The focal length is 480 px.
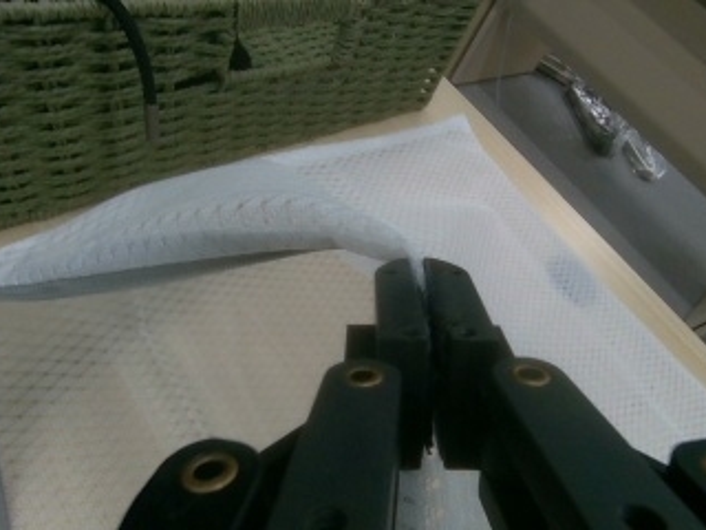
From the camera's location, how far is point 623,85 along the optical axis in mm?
1340

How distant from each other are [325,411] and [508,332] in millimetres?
288

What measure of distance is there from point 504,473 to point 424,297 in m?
0.040

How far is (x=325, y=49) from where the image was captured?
312 mm

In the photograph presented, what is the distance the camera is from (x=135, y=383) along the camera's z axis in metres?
0.239

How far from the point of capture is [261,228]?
0.478 ft

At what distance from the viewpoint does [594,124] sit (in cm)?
189.6

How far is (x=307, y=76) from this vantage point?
318 millimetres

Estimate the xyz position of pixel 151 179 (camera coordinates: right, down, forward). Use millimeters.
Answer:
(-125, -53, 301)

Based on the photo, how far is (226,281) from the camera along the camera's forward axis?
0.287m

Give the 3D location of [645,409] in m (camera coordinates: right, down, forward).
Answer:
(0.209, 0.103, 0.332)

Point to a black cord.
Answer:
[135,49]

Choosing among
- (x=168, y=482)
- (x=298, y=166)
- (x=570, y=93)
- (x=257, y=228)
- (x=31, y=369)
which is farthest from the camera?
(x=570, y=93)

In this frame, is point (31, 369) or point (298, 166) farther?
point (298, 166)

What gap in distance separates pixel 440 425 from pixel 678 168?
1.584 meters

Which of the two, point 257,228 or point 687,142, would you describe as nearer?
point 257,228

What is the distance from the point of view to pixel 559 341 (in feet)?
1.117

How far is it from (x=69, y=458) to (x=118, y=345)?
0.183ft
